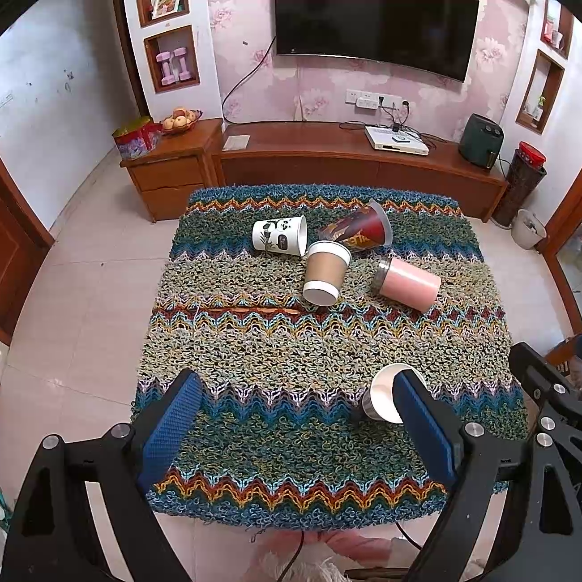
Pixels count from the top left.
Q1. Turning the photo upside down by flipping it top to bottom, on which side would the pink tumbler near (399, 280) appear, left or right?
A1. right

Q2. Which half of the frame is the better place to drop a tool that must not touch the pink tumbler, right or left?
A2. left

